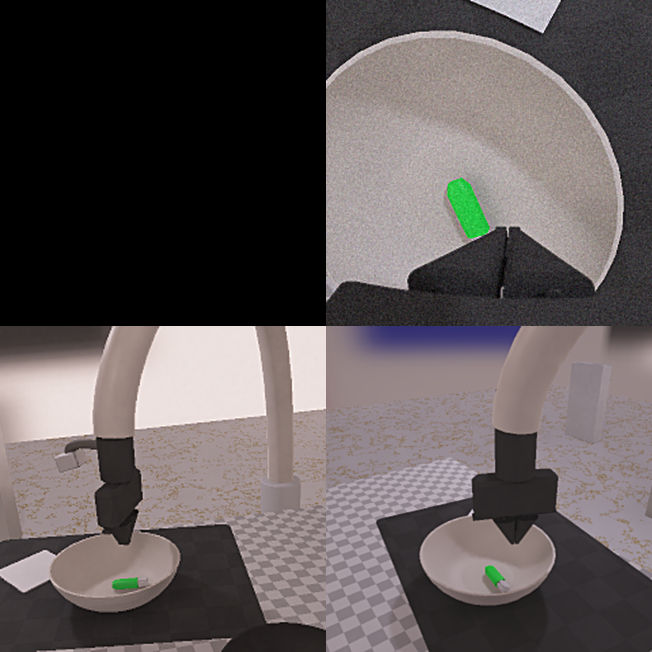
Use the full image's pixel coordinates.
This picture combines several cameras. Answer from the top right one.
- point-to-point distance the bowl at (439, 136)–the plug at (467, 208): 0.049 m
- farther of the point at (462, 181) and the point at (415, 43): the point at (462, 181)
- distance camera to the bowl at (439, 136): 0.180 m
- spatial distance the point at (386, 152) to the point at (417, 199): 0.039 m
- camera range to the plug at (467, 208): 0.177 m
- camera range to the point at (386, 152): 0.184 m
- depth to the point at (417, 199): 0.195 m
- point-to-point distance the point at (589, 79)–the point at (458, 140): 0.090 m
